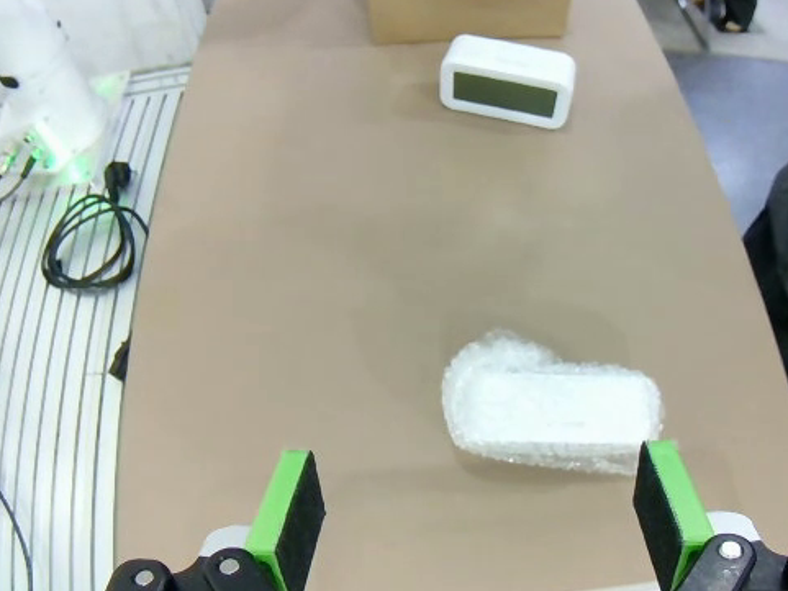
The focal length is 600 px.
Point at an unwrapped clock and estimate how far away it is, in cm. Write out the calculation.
Position in the image: (507, 79)
Edges: (442, 67), (572, 94)
Size in the image = sqrt((572 - 442)**2 + (94 - 67)**2) = 133 px
True size ~ 13.5 cm
Distance from the camera = focal length * true size / size in the image = 600 * 13.5 / 133 = 60.9 cm
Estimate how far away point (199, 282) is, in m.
0.519
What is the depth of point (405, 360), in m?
0.491
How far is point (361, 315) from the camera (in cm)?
51.1
